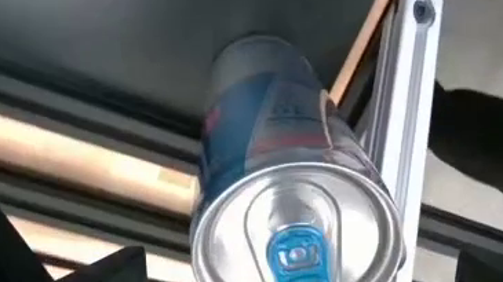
Q1. Give me the depth of the can at x=298, y=240.
A1. 108 millimetres.

Q2. Estimate the left/right move needed to align the gripper with the can at x=298, y=240.
A2. Left 1 millimetre.

